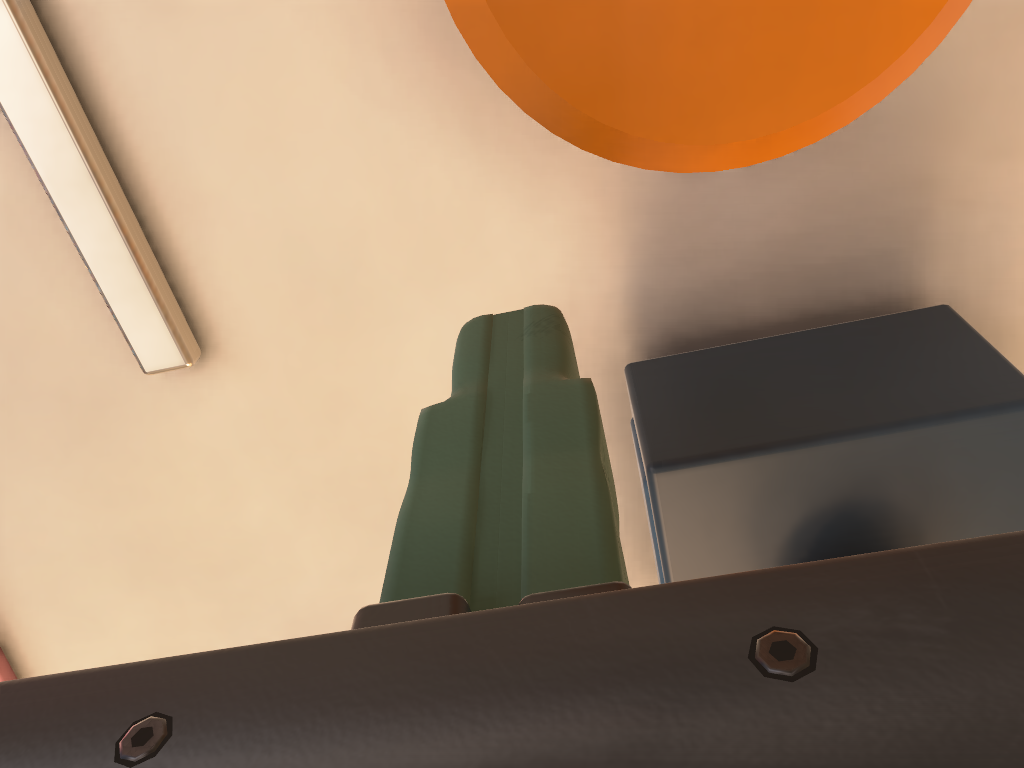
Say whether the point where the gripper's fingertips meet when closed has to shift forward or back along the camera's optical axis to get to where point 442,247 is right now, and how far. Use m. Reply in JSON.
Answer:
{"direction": "forward", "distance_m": 0.045}

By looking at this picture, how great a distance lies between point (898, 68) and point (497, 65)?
0.05 meters

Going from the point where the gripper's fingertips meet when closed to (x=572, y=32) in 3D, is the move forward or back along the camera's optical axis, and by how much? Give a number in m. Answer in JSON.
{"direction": "back", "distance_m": 0.059}

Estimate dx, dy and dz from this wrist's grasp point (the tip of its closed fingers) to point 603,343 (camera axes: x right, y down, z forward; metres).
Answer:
(0.023, -0.005, 0.059)

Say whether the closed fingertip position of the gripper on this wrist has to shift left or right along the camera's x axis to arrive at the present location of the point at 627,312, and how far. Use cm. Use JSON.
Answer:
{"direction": "right", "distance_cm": 2.9}

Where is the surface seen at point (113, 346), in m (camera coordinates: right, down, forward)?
(-0.108, -0.010, 0.214)

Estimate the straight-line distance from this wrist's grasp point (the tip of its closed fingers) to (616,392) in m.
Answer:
0.07

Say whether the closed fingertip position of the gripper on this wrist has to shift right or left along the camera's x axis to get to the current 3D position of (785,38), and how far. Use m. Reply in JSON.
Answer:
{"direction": "right", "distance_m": 0.031}

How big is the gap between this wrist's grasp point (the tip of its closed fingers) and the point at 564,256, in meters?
0.05

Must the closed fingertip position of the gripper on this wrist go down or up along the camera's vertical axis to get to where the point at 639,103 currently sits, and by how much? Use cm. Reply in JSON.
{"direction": "up", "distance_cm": 2.9}

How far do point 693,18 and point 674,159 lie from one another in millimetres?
17

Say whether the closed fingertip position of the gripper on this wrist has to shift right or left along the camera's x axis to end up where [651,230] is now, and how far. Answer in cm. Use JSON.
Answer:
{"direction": "right", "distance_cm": 3.3}

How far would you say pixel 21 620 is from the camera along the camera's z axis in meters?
0.27

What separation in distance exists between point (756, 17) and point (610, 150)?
0.02 metres

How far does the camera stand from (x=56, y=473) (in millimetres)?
236

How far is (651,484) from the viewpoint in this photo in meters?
0.17

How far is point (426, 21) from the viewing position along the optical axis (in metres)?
0.17

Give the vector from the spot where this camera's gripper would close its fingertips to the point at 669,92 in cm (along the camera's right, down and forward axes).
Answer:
(1.8, -3.0, -5.6)

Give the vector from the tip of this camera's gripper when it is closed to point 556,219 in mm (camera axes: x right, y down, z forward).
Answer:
(9, -35, 41)

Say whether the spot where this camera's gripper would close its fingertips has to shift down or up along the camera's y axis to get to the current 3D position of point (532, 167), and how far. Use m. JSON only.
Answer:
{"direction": "up", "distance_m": 0.046}
